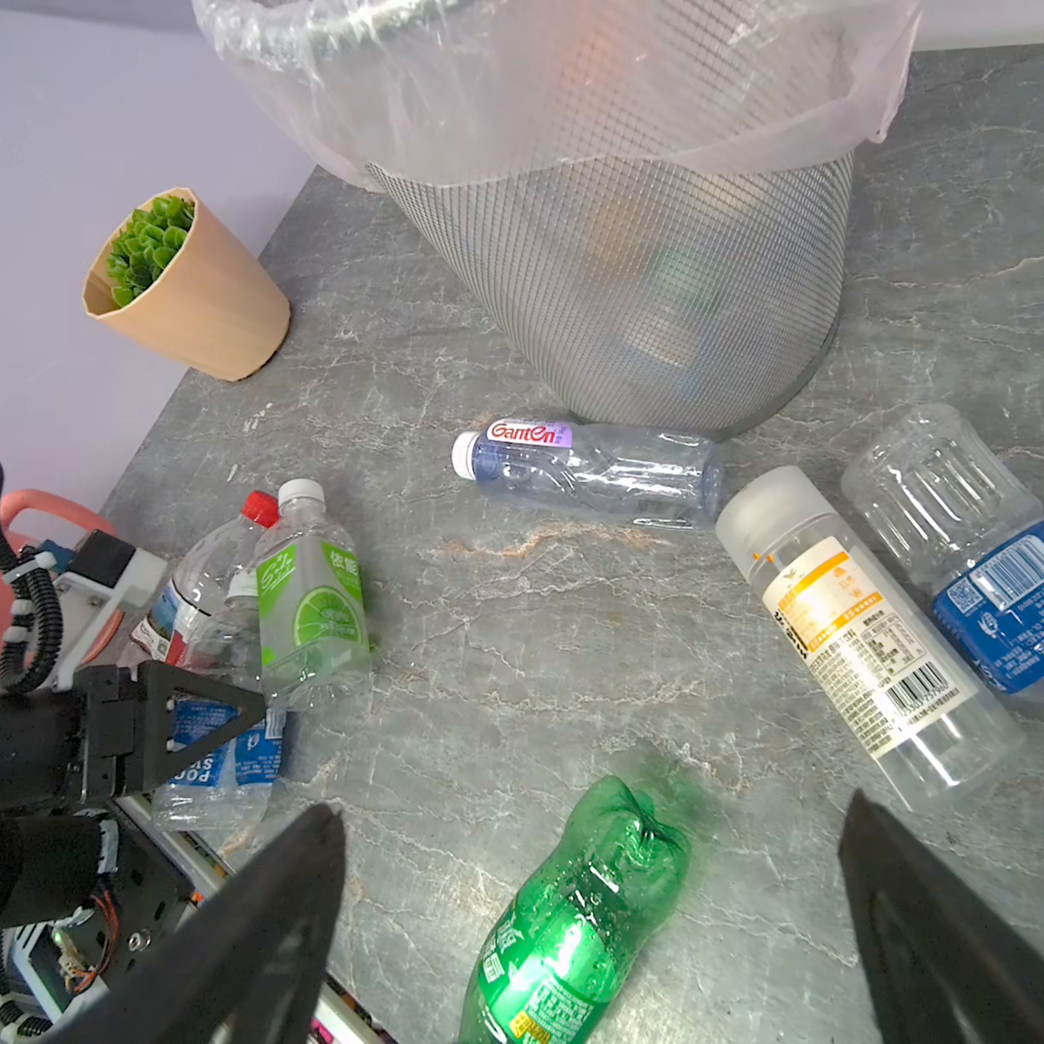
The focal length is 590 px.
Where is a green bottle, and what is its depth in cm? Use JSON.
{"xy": [574, 929], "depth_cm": 26.1}
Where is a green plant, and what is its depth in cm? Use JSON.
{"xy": [157, 230], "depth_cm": 52.0}
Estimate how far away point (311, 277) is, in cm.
63.3
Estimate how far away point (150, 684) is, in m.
0.34
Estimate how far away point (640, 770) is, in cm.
32.9
